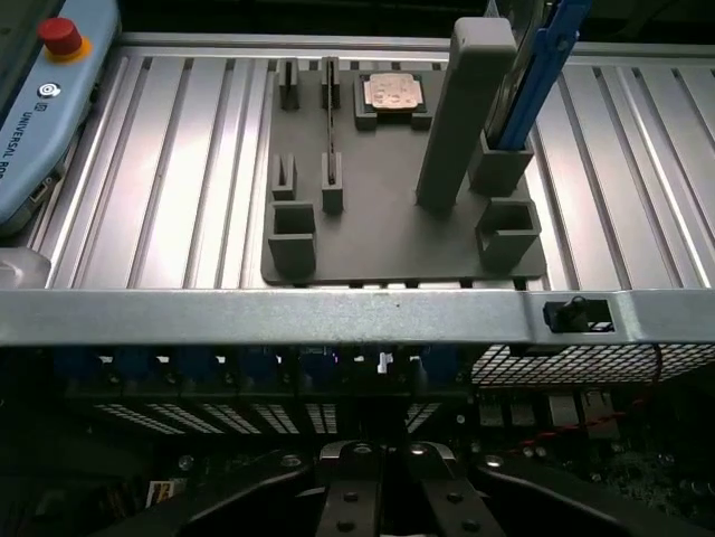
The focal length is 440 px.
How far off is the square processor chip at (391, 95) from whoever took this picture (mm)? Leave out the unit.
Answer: 380
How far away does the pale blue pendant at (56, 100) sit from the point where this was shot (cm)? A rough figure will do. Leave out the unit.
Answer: 35
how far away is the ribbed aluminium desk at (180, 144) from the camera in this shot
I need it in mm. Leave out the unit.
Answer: 375
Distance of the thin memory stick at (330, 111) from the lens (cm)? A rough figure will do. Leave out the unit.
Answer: 37
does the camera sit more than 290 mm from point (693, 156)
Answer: yes
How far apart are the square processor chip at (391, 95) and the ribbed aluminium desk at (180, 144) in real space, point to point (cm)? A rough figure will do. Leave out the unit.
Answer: 19
